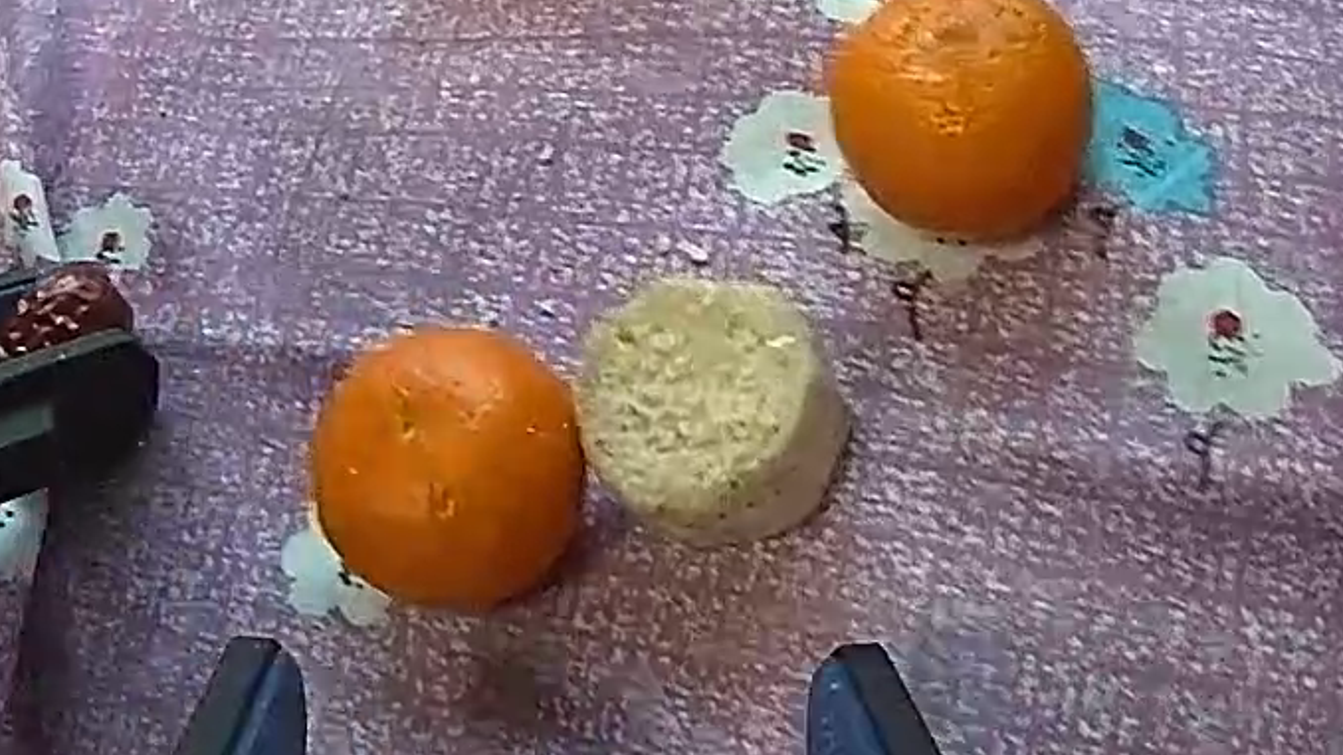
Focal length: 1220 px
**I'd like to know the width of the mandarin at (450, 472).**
33 mm

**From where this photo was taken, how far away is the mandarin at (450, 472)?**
137 mm

